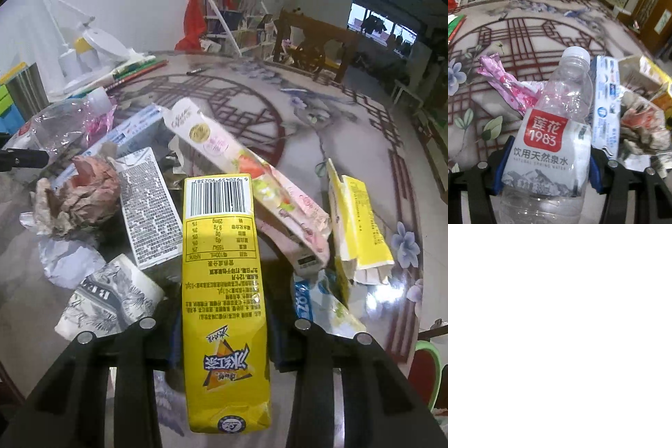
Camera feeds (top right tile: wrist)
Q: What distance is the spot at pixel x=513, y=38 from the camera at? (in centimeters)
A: The camera is 27.0 cm from the spot at pixel x=513, y=38.
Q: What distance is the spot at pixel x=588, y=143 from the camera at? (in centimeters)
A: The camera is 9.7 cm from the spot at pixel x=588, y=143.
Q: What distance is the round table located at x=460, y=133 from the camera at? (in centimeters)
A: The camera is 16.1 cm from the round table located at x=460, y=133.
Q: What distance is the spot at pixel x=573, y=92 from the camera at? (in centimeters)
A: The camera is 10.8 cm from the spot at pixel x=573, y=92.
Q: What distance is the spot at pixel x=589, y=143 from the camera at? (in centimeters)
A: The camera is 9.7 cm from the spot at pixel x=589, y=143.
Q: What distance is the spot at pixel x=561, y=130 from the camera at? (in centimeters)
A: The camera is 9.0 cm from the spot at pixel x=561, y=130.
